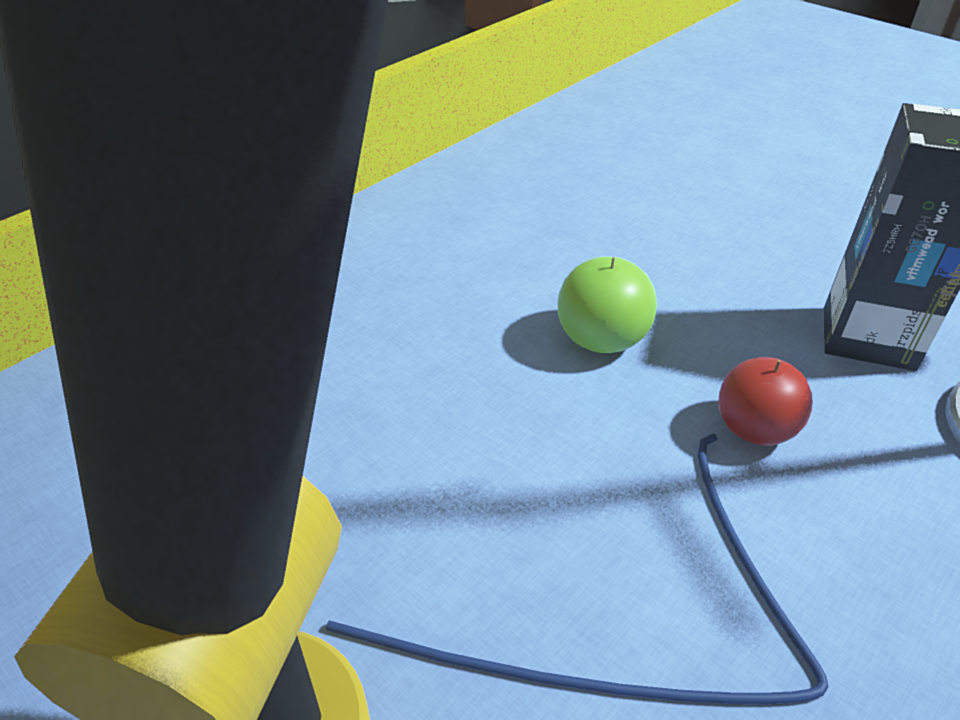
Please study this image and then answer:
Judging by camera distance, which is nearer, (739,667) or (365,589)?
(739,667)

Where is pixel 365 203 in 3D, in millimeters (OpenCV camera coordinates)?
(-120, -164, 829)

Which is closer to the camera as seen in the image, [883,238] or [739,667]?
[739,667]

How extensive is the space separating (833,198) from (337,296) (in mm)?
533

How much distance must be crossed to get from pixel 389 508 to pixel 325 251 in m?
0.40

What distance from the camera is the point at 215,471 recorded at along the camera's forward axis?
199 millimetres

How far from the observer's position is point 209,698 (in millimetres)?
262

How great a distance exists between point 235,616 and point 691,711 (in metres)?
0.29

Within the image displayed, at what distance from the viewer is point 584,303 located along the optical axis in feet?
2.02

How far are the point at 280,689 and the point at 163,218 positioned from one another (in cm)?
26.0

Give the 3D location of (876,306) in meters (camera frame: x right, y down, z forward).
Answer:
(0.309, -0.042, 0.617)

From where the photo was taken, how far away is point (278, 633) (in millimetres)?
296

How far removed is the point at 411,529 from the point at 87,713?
0.835 ft

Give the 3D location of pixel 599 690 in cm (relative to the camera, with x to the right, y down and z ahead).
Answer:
(6.8, 18.7, 44.7)

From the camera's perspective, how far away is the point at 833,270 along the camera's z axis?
0.75m

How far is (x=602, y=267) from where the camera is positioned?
624mm

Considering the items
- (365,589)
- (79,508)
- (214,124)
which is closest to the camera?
(214,124)

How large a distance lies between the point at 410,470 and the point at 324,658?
0.17 metres

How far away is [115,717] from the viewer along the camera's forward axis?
29.3 centimetres

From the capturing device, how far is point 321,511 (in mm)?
323

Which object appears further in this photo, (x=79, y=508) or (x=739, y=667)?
(x=79, y=508)

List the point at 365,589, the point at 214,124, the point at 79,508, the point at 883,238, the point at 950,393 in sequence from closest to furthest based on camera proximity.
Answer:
1. the point at 214,124
2. the point at 365,589
3. the point at 79,508
4. the point at 883,238
5. the point at 950,393

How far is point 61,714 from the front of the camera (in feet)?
1.44
